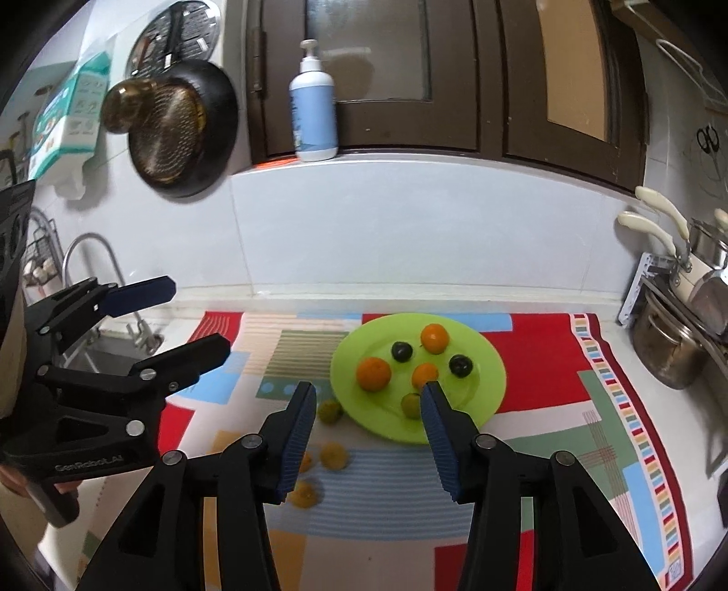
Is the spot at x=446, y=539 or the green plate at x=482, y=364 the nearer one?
the spot at x=446, y=539
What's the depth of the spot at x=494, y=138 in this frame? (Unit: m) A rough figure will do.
0.34 meters
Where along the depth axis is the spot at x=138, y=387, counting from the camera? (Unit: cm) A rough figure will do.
8 centimeters
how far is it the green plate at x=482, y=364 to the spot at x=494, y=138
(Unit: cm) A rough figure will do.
34 centimeters
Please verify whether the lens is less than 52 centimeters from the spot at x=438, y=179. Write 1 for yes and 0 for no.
1
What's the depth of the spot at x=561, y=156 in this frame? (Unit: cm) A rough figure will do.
33 centimeters
